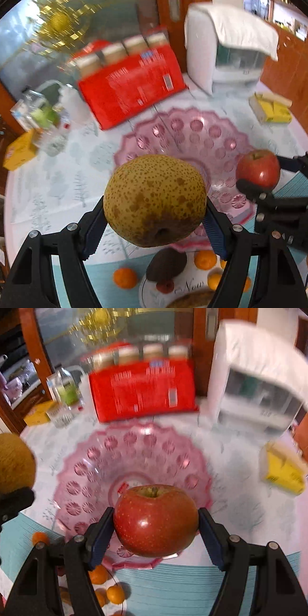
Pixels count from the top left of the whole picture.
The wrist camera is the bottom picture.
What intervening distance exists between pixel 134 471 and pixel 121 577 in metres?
0.212

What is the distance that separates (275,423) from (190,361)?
27.5 cm

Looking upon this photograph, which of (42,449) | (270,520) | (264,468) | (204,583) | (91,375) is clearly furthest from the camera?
(42,449)

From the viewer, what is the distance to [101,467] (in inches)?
11.48

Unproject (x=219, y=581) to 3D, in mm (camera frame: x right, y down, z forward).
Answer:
(114, 206, 169)

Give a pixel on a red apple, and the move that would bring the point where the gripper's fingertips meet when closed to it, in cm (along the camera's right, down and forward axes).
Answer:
(156, 520), offset (-0.2, -0.9, -4.4)

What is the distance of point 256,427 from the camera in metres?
0.325

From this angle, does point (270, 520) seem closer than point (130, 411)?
Yes

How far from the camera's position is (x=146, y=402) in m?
0.357

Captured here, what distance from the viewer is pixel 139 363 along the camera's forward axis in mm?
297

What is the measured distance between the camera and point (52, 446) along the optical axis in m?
0.377

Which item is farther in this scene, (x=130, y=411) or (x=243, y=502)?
(x=130, y=411)

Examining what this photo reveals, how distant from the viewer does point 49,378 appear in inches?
17.37

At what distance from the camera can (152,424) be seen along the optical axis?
0.950ft

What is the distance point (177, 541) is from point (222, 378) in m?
0.317

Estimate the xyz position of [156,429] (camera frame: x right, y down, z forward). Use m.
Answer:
(0.004, -0.067, 0.290)

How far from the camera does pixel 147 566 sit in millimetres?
144

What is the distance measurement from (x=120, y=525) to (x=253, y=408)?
13.63 inches
